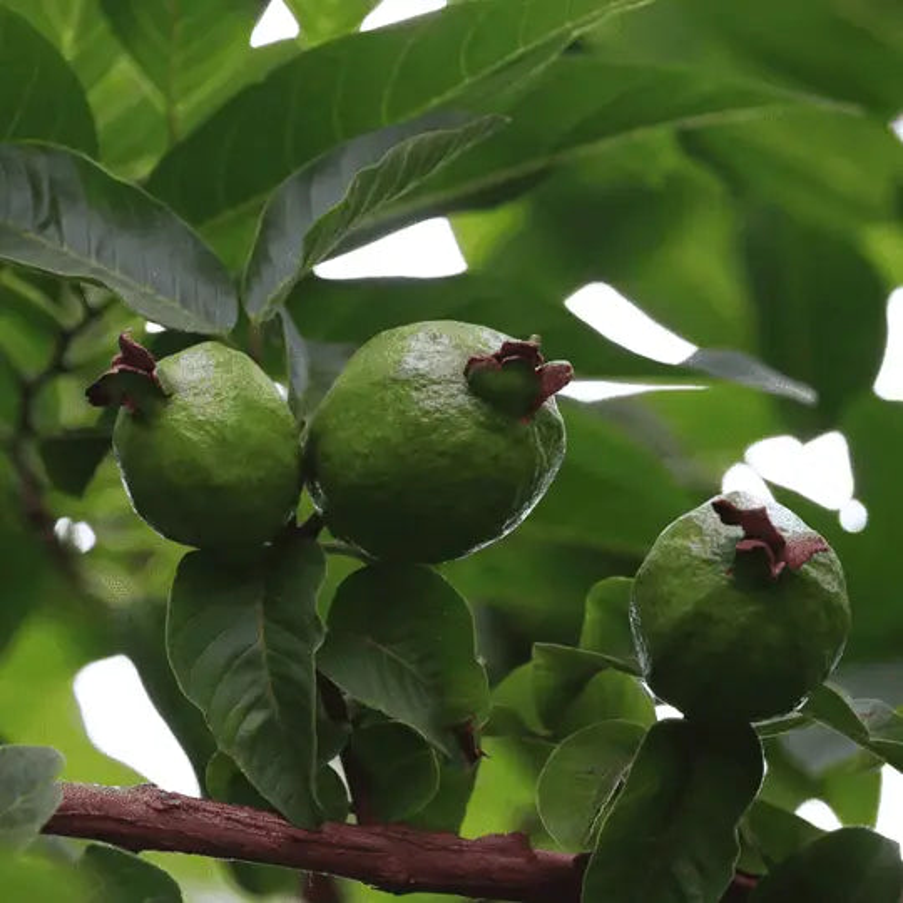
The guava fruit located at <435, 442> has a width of 52 mm.
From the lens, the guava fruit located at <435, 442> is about 564 mm away.
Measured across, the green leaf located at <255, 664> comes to 30 mm.
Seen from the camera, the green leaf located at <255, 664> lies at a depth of 559 mm.
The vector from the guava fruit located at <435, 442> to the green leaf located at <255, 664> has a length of 62 mm.
